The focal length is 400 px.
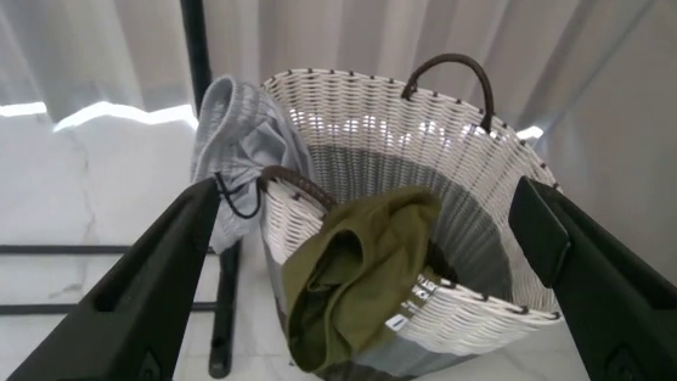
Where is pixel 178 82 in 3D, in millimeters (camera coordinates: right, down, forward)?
(-511, -344, 1258)

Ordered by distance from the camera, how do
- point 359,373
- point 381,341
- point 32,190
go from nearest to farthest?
1. point 381,341
2. point 359,373
3. point 32,190

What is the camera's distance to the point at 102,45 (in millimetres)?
1159

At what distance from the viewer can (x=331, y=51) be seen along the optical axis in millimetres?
1196

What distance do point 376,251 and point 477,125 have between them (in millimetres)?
353

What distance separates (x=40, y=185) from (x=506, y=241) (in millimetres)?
1092

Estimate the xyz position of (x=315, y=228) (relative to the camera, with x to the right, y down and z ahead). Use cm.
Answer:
(-2.6, 4.2, 44.1)

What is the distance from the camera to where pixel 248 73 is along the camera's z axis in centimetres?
119.3

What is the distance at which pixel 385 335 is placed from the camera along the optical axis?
16.02 inches

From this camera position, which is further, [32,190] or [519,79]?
[519,79]

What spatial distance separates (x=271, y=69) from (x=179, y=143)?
13.84 inches

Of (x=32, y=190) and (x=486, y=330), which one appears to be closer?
(x=486, y=330)

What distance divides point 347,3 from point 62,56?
0.834m

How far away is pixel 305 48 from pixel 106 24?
1.850 feet

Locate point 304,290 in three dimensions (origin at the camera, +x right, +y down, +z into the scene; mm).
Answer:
(-34, 100, 394)

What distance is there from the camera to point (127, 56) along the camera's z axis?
1.176 meters

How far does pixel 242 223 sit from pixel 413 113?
343 mm

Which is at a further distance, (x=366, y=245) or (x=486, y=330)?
(x=486, y=330)

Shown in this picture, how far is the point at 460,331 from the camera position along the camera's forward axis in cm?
44.4

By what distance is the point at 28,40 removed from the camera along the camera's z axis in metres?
1.063

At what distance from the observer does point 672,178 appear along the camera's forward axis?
2.745 ft

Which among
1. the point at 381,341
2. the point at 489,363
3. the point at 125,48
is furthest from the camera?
the point at 125,48

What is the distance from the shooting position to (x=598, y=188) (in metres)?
1.008
